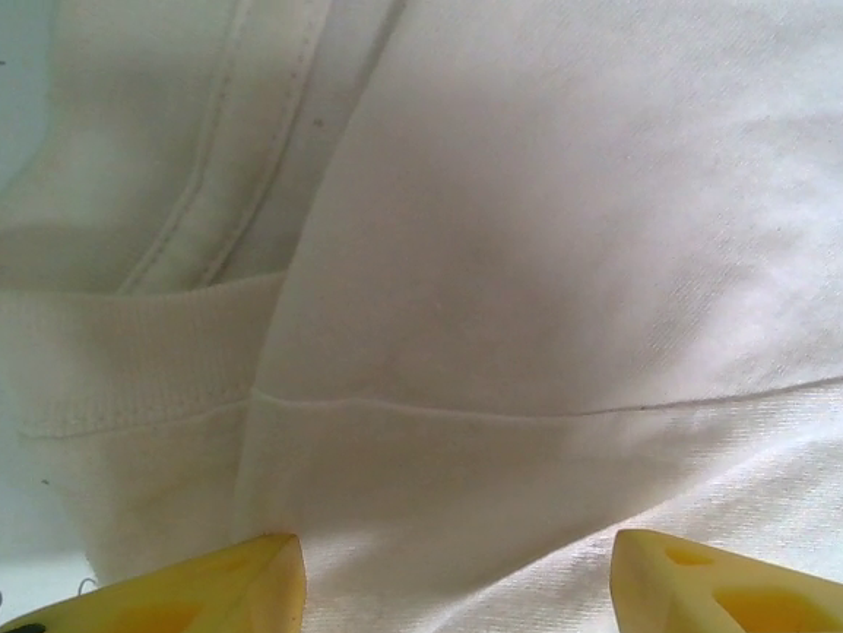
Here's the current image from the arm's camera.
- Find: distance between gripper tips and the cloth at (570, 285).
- Around 5 centimetres.
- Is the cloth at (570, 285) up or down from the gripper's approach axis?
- Up.
